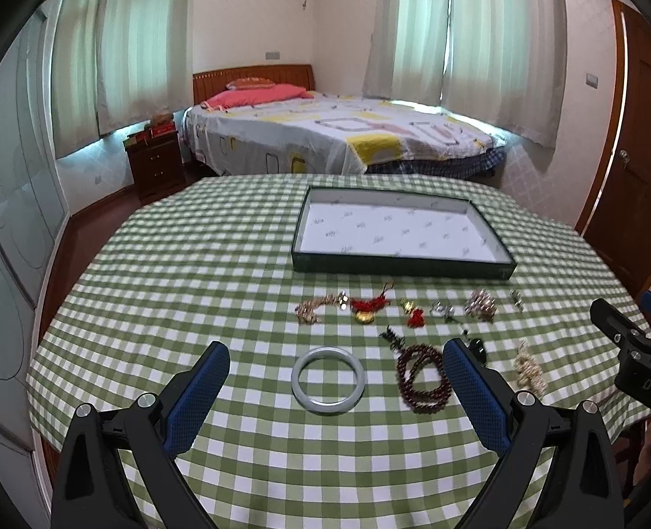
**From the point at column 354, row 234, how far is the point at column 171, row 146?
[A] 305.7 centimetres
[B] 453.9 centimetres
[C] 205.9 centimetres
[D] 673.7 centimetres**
C

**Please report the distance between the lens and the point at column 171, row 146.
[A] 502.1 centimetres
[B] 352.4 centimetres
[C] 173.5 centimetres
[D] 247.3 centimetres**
C

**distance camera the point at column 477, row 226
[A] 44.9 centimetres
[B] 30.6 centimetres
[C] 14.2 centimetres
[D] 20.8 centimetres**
A

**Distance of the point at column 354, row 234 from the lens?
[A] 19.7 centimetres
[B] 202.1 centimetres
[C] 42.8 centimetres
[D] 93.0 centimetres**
C

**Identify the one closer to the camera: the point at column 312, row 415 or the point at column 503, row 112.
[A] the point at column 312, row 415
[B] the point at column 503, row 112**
A

